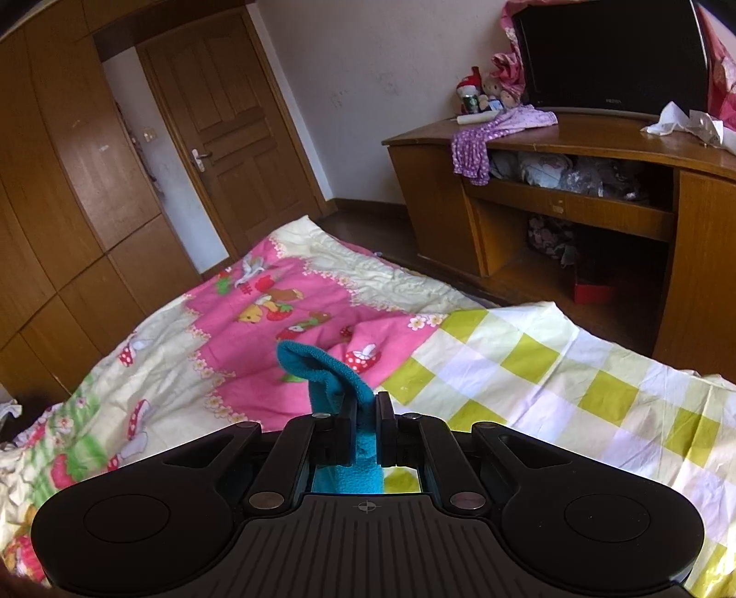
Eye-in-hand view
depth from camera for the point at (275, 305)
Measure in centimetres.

69.2cm

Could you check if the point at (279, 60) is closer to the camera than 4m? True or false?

True

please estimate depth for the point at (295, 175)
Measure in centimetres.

255.7cm

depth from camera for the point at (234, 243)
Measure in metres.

2.456m

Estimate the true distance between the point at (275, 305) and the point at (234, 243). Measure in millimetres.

2028mm

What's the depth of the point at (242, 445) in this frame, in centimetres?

7.1cm

